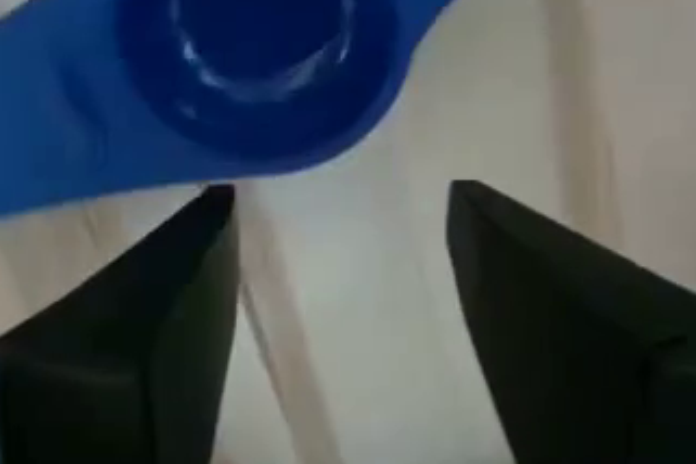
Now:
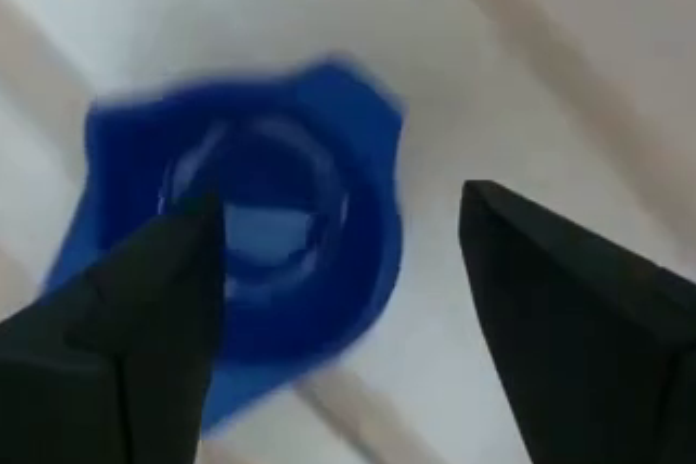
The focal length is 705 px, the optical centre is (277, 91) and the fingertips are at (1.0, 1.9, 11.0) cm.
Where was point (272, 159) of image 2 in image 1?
out of view
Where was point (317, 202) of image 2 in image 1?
[334, 36]
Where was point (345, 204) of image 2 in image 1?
[347, 45]
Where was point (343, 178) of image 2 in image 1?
[354, 24]
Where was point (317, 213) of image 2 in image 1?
[327, 45]
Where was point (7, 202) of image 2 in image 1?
out of view
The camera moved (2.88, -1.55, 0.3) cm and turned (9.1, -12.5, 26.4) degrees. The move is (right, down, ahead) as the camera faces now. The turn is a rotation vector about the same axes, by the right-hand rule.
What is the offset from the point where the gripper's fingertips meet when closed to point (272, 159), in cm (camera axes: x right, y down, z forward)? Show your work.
In image 1: out of view, so can't triangulate
Depth ≈ 12.7 cm
Right of the camera = (x − centre x) × depth ÷ focal length = (272 − 277) × 12.7 ÷ 705 = -0.1 cm
Down from the camera = (y − centre y) × depth ÷ focal length = (159 − 91) × 12.7 ÷ 705 = 1.2 cm
Offset = (right, down, depth) − fingertips = (-0.1, 1.2, 12.7) − (1.0, 1.9, 11.0) = (-1.1, -0.7, 1.7) cm
Is that point where the fingertips would close? no
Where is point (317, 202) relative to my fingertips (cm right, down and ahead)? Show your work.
In image 1: (334, 36)
Lens distortion: small
Corrected for the turn = (334, 36) rotated by (-9.1, 12.5, -26.4) degrees = (482, 88)
Disparity in x = 482 − 317 = 165 px
Pixels from centre = 482 − 277 = 205 px
Depth = (focal length × move right − pixels from centre × move ahead) ÷ disparity = (705 × 2.88 − 205 × 0.3) ÷ 165 = (2030.4 − 61.5) ÷ 165 = 1968.9 ÷ 165 = 11.9 cm
Right of the camera = (x − centre x) × depth ÷ focal length = (317 − 277) × 11.9 ÷ 705 = 0.7 cm
Down from the camera = (y − centre y) × depth ÷ focal length = (202 − 91) × 11.9 ÷ 705 = 1.9 cm
Offset = (right, down, depth) − fingertips = (0.7, 1.9, 11.9) − (1.0, 1.9, 11.0) = (-0.3, 0.0, 0.9) cm
Is that point where the fingertips would close? maybe
